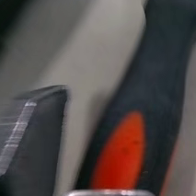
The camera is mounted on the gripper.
**Question:** Estimate the camera's range to the screwdriver at (141, 116). Measure in mm. Digits only.
**Answer:** 108

**Question:** which one is more distant point (34, 71) or point (137, 50)
**Answer:** point (34, 71)

**Question:** Is point (61, 52) more distant from the camera than 300 millimetres?
**Answer:** No

**Question:** Determine whether point (13, 124) is positioned farther from the camera than point (89, 165).
**Answer:** No

**Question:** What is the depth value of point (92, 164) in mm? Digits only.
**Answer:** 109

**Question:** In three-dimensional space, how far apart are the screwdriver at (141, 116) and point (121, 99) in mm? Digits only.
**Answer:** 9

**Question:** Taking depth into account, what's the distance between point (137, 50) and point (13, 124) in mm? Digits only.
**Answer:** 59

